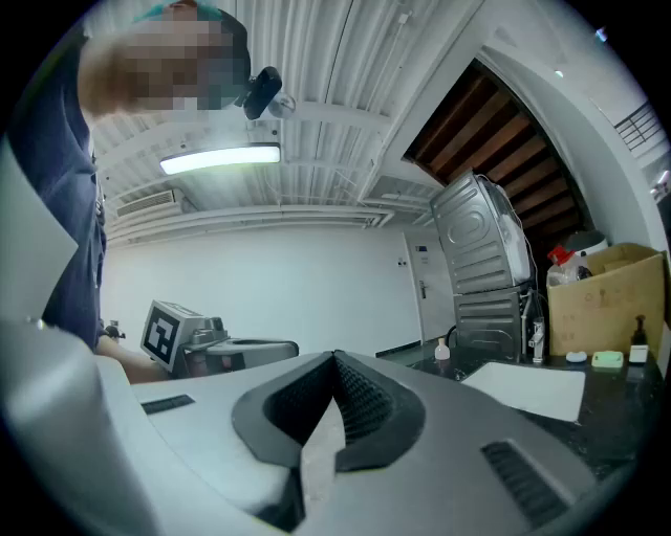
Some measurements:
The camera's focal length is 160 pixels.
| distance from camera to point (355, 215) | 2.42 meters |
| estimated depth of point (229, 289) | 2.09 meters |
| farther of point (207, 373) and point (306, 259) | point (306, 259) |
